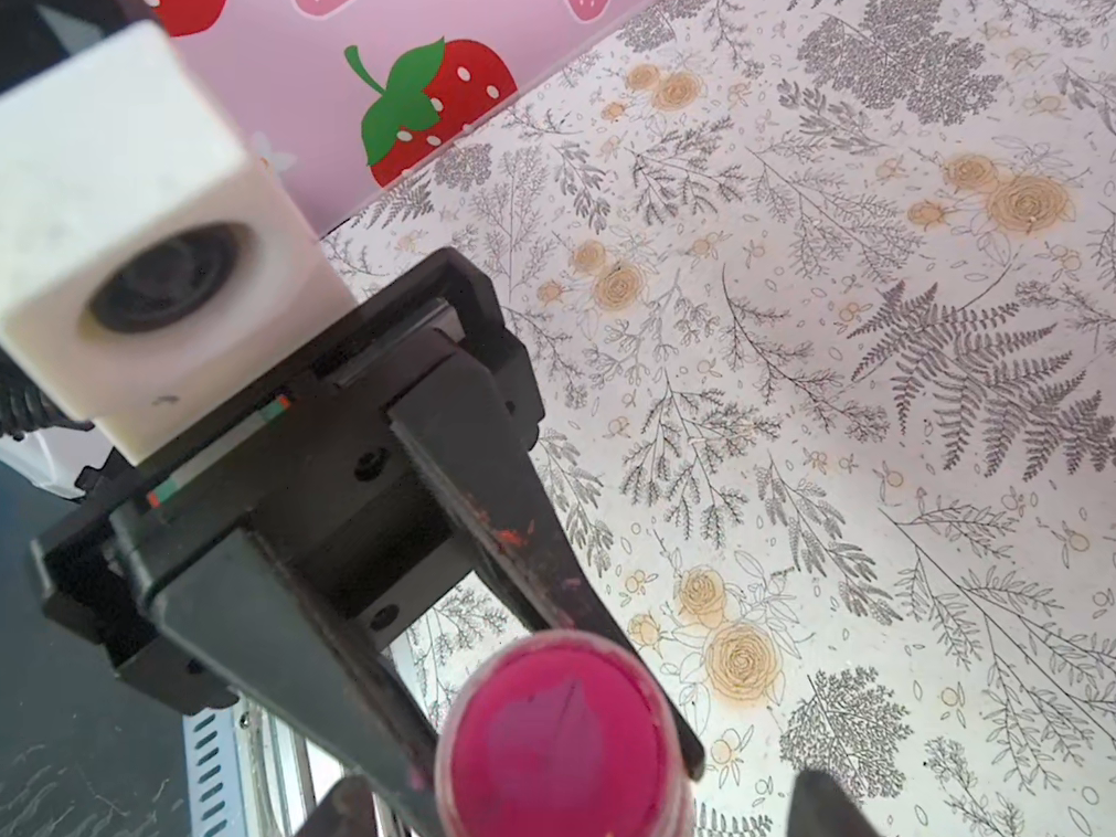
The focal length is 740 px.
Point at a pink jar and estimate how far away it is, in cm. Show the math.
Position in the image: (562, 786)
Endpoints: (443, 819), (681, 760)
Size in pixels = √((681 - 443)² + (819 - 760)²) = 245 px
Actual size ≈ 3.1 cm
Distance = focal length × actual size / size in pixels = 740 × 3.1 / 245 = 9.4 cm
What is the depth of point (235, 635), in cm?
11.9
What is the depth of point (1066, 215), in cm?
44.8
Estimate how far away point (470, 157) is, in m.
0.683
